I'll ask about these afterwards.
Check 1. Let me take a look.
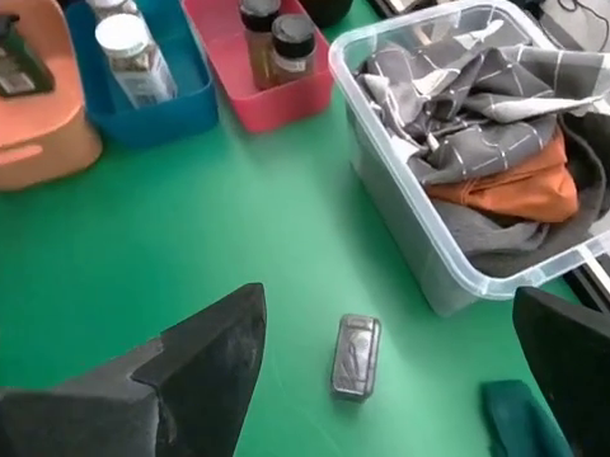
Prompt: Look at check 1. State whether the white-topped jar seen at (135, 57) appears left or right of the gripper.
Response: Left

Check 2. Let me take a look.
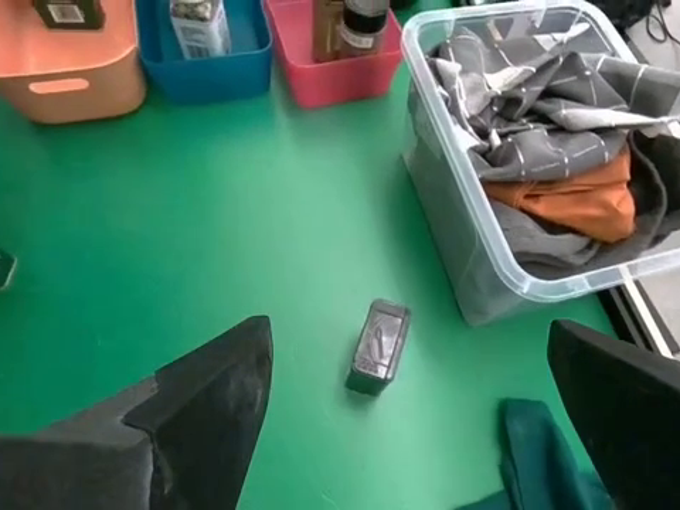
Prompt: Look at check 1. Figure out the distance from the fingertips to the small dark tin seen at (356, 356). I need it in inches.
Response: ~8.1 inches

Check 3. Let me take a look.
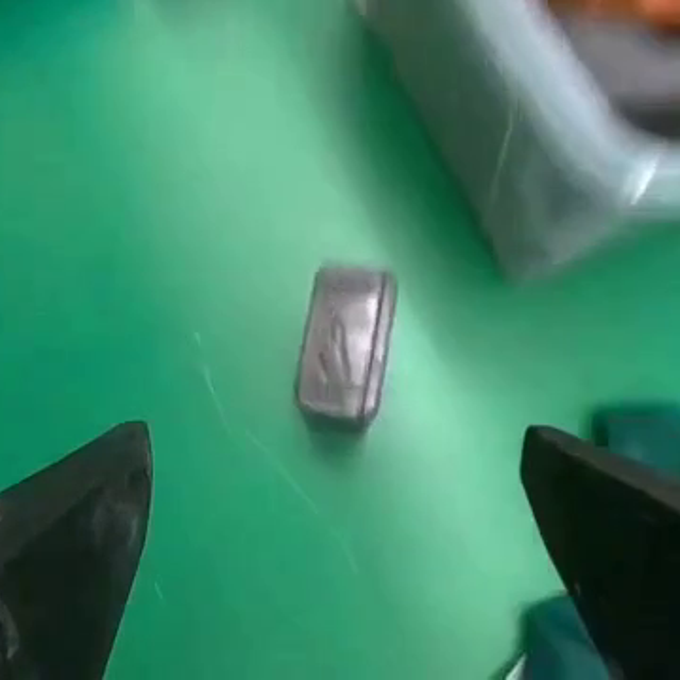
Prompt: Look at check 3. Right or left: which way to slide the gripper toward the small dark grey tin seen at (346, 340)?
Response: Right

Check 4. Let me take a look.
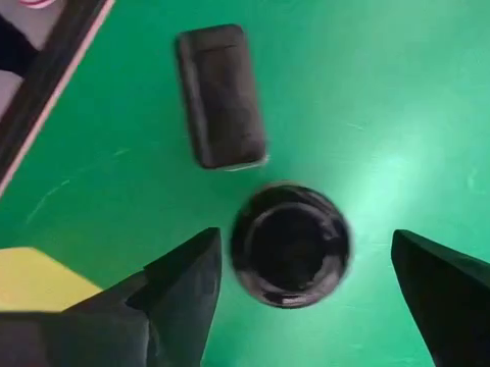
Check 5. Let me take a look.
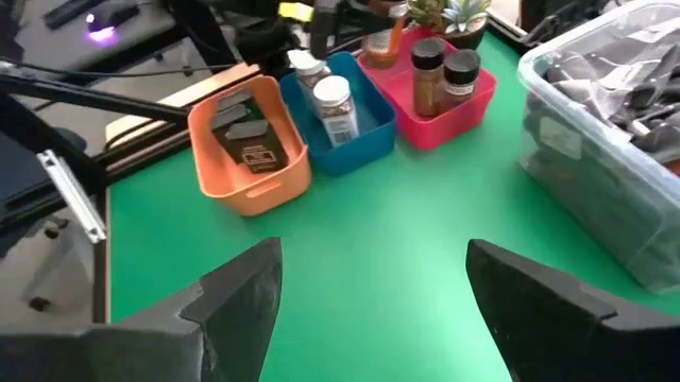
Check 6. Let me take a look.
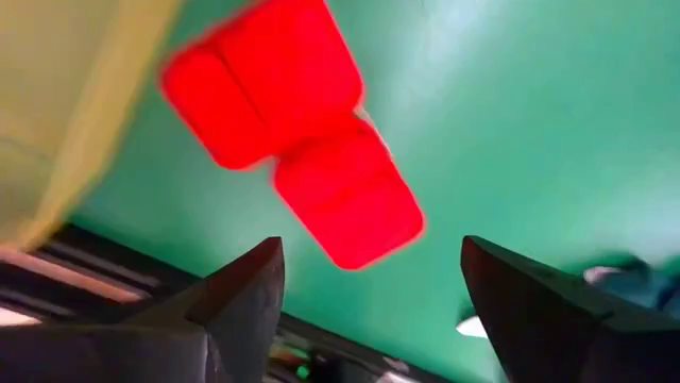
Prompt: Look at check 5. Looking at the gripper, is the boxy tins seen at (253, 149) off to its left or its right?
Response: Left

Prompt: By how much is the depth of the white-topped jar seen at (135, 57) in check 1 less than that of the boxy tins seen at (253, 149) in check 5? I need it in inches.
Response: 3.1 inches

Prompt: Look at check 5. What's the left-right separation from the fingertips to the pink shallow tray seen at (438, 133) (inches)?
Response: Right: 4.6 inches

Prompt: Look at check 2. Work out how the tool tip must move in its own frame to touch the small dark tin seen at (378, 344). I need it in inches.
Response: Left: 0.2 inches / down: 4.6 inches / forward: 7.4 inches

